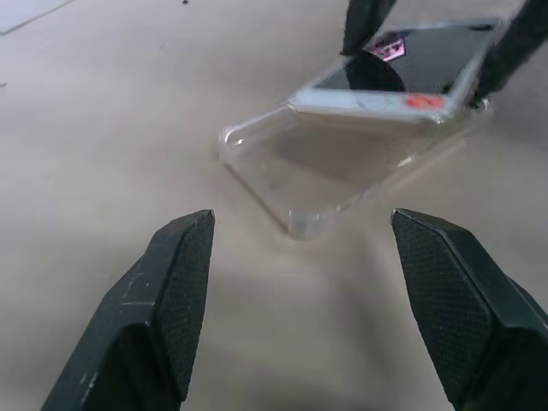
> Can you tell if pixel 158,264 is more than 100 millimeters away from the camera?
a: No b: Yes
a
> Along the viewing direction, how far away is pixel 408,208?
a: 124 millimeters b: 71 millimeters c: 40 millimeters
a
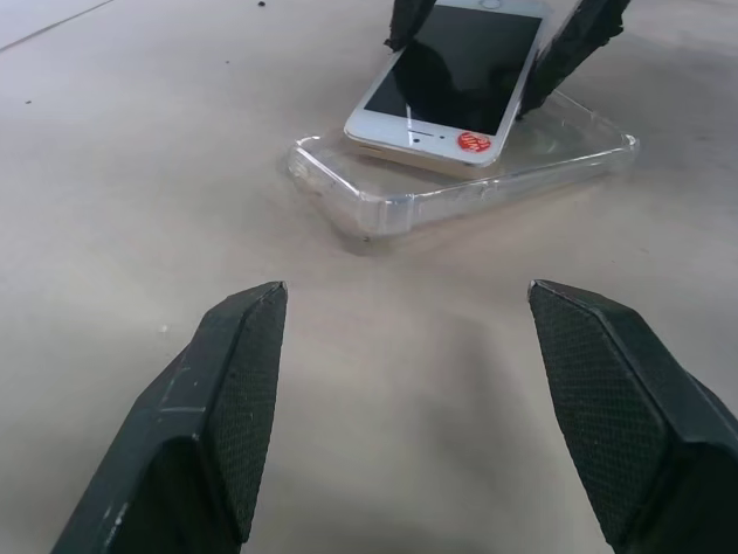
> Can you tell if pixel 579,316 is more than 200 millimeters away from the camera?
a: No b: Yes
a
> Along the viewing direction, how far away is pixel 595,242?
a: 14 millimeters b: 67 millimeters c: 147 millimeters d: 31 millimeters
c
